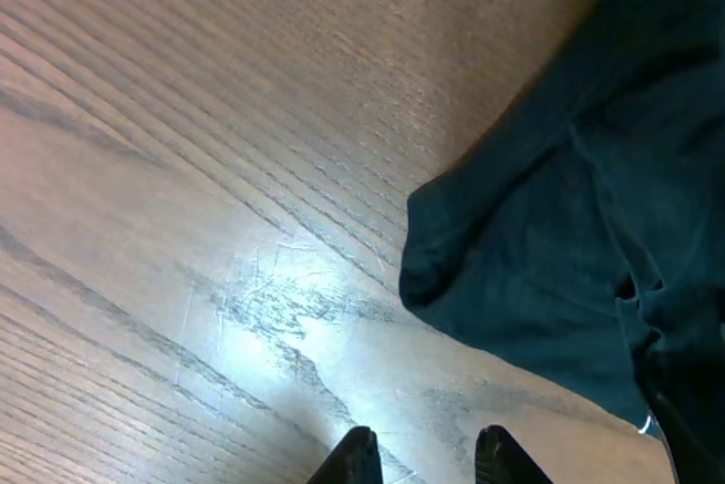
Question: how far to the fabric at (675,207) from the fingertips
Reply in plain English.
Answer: Straight-line range from the fingertips to the fabric at (675,207): 15.9 centimetres.

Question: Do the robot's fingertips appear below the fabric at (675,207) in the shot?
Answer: Yes.

